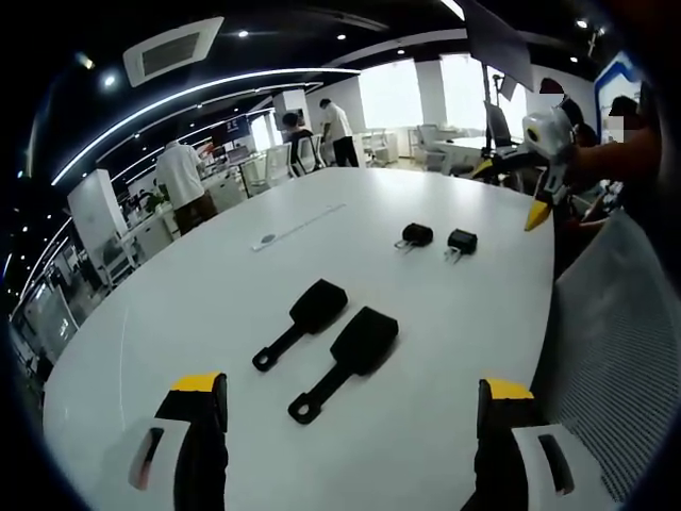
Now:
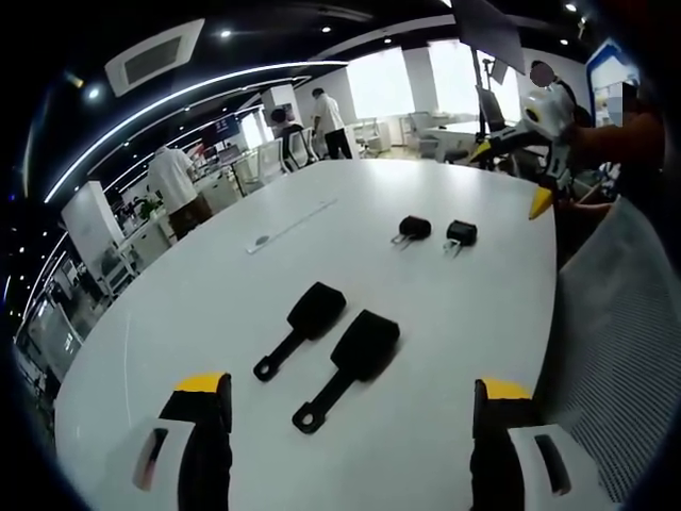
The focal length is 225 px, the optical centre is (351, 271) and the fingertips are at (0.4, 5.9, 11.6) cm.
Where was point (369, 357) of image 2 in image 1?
[367, 352]
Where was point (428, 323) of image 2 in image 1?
[426, 323]
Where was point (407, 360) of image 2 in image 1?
[405, 356]
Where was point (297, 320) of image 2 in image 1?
[298, 315]
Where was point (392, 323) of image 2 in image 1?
[391, 320]
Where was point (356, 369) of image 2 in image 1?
[355, 364]
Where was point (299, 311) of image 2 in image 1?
[301, 306]
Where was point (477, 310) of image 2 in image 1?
[474, 313]
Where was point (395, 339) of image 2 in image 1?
[393, 335]
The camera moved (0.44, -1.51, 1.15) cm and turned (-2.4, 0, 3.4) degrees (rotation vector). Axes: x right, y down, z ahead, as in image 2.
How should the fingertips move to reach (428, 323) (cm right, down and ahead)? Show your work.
Match in image 1: (426, 323)
Lens distortion: small
With the camera's turn undone = (426, 323) rotated by (2.4, 0, -3.4) degrees = (428, 309)
Shift in y = 309 - 323 = -14 px
Pixels from centre = 309 - 271 = 38 px
Depth = (focal length × move down - pixels from centre × move ahead) / shift = (225 × (-1.51) - 38 × 1.15) / (-14) = (-339.75 - 43.7) / (-14) = -383.45 / (-14) = 27.4 cm
Right of the camera ≈ 10.0 cm
Down from the camera ≈ 6.7 cm
From the fingertips = (right, down, depth) - fingertips = (10.0, 6.7, 27.4) - (0.4, 5.9, 11.6) = (9.6, 0.8, 15.8) cm
Between the fingers? no
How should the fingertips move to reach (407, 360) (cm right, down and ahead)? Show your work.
Match in image 1: (405, 356)
Lens distortion: small
With the camera's turn undone = (405, 356) rotated by (2.4, 0, -3.4) degrees = (409, 342)
Shift in y = 342 - 360 = -18 px
Pixels from centre = 342 - 271 = 71 px
Depth = (focal length × move down - pixels from centre × move ahead) / shift = (225 × (-1.51) - 71 × 1.15) / (-18) = (-339.75 - 81.65) / (-18) = -421.4 / (-18) = 23.4 cm
Right of the camera ≈ 6.3 cm
Down from the camera ≈ 10.0 cm
From the fingertips = (right, down, depth) - fingertips = (6.3, 10.0, 23.4) - (0.4, 5.9, 11.6) = (5.9, 4.1, 11.8) cm
Between the fingers? no
